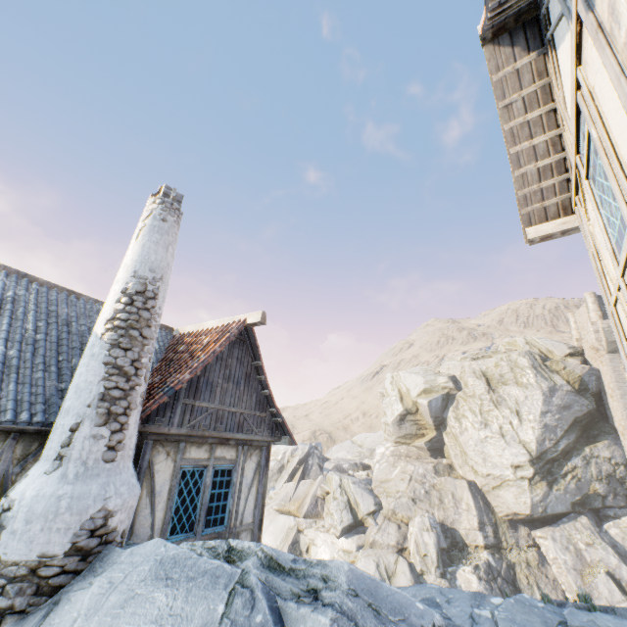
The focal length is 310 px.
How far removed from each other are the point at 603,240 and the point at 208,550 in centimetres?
711

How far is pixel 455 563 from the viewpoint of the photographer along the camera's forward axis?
74.7ft

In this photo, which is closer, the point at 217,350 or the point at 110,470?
the point at 110,470

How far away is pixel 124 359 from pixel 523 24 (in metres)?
8.75

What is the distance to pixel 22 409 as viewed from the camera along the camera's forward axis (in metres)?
4.81

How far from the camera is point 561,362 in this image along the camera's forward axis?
98.3 feet

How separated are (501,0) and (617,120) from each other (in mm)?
2828

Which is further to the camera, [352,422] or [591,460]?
[352,422]

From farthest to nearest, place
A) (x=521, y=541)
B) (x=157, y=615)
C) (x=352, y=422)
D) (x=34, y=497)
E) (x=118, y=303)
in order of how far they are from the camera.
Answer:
(x=352, y=422) → (x=521, y=541) → (x=118, y=303) → (x=34, y=497) → (x=157, y=615)

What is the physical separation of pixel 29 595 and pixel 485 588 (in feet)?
89.8

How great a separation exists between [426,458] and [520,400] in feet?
34.7

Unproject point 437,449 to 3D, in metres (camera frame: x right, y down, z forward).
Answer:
(12.67, 13.88, 32.06)

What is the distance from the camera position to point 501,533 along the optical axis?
24500 millimetres

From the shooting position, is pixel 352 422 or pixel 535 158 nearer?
pixel 535 158

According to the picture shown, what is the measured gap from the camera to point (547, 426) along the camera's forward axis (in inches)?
1036

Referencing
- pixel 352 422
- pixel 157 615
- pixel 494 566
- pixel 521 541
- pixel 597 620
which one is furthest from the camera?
pixel 352 422

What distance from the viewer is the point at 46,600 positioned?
384 centimetres

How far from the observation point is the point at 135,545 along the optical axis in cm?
482

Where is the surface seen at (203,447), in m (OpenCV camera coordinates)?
(-2.47, 3.00, 7.02)

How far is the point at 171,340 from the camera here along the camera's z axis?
925 centimetres

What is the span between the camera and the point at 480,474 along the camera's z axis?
90.7ft

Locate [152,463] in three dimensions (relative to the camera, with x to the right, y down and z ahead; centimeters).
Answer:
(-308, 287, 599)

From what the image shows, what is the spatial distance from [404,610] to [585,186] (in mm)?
6041
